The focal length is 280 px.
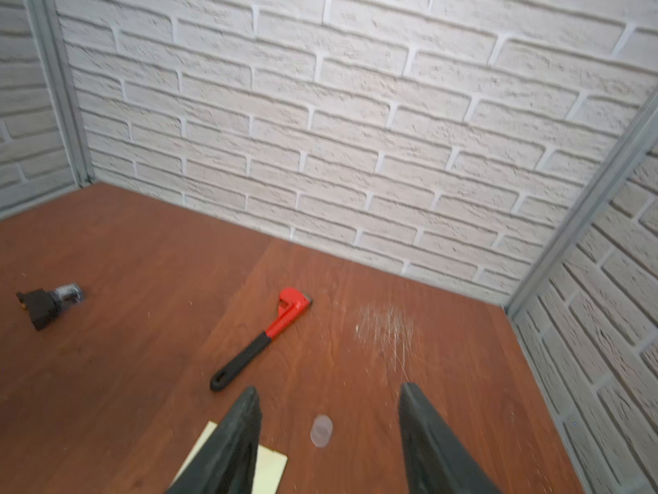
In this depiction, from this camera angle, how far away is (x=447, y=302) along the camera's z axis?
657mm

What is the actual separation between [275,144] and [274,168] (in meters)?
0.055

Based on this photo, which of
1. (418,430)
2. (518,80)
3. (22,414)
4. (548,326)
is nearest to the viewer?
(418,430)

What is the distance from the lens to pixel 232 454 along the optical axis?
2.69 inches

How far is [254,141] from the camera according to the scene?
0.656 m

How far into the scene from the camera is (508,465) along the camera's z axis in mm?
399

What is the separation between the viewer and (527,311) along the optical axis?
67.3 centimetres

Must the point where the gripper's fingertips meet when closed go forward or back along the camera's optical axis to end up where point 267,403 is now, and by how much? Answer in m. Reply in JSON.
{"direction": "forward", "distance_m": 0.303}

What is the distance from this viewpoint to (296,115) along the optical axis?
607 millimetres

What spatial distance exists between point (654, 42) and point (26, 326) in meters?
1.053

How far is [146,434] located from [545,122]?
78.4 cm

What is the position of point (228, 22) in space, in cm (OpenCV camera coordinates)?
(-20.0, -42.0, 54.4)

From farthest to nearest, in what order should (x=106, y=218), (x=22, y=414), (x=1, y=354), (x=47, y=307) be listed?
(x=106, y=218)
(x=47, y=307)
(x=1, y=354)
(x=22, y=414)

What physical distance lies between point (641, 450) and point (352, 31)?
75.4 cm

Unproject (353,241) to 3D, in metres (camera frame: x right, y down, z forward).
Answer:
(0.062, -0.015, 0.729)

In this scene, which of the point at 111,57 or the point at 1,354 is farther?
the point at 111,57

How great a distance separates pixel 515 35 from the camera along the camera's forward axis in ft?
1.523

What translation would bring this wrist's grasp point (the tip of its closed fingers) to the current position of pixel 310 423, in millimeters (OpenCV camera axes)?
(-25, 181, 294)

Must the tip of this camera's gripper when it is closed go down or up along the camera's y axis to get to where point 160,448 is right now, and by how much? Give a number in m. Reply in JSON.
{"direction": "down", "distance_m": 0.175}

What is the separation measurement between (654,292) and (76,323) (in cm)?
87.7

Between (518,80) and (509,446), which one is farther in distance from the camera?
(518,80)

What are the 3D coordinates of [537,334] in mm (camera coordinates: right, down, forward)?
(466, 183, 622)

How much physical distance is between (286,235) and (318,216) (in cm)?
10.8

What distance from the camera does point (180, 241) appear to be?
2.076 feet

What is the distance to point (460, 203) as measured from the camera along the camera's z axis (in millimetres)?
626

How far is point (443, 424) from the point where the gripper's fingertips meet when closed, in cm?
3.8

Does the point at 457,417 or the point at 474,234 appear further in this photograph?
the point at 474,234
